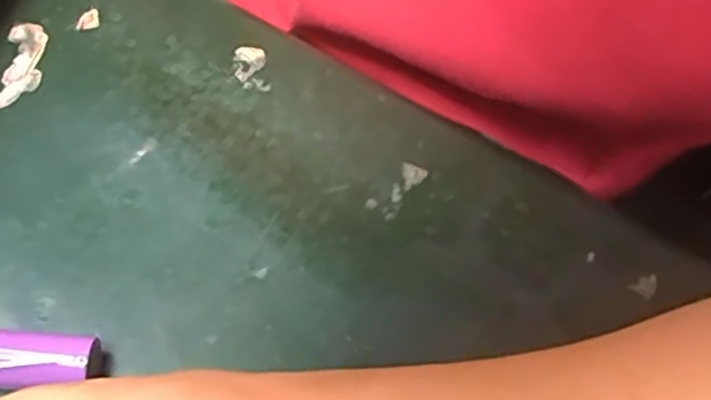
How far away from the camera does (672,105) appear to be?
27.6 cm

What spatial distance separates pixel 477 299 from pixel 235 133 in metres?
0.11

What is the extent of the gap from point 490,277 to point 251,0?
0.859 feet

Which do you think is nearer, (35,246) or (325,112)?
(35,246)

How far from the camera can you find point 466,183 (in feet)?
0.90

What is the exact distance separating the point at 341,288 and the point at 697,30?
0.15 metres

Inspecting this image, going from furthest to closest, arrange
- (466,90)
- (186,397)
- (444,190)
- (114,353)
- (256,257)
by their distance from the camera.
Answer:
1. (466,90)
2. (444,190)
3. (256,257)
4. (114,353)
5. (186,397)

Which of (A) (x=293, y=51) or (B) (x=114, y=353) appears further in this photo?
(A) (x=293, y=51)

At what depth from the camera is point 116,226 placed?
0.804 ft

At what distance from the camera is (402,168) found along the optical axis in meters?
0.27

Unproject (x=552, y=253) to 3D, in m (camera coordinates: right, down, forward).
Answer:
(0.071, 0.019, 0.263)

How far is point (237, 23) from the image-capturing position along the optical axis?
11.86 inches

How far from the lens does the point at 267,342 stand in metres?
0.23

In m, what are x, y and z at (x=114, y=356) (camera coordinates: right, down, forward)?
(-0.081, 0.053, 0.223)

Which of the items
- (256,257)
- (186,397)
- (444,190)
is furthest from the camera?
(444,190)

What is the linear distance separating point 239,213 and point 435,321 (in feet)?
0.26

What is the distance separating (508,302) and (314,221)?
0.07 m

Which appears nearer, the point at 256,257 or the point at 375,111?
the point at 256,257

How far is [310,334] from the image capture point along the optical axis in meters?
0.23

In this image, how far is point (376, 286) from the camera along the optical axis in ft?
0.81

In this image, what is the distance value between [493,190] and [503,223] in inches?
0.55

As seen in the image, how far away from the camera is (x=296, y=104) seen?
283mm

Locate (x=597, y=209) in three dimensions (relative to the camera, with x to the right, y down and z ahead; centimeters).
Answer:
(9.2, 0.3, 27.6)
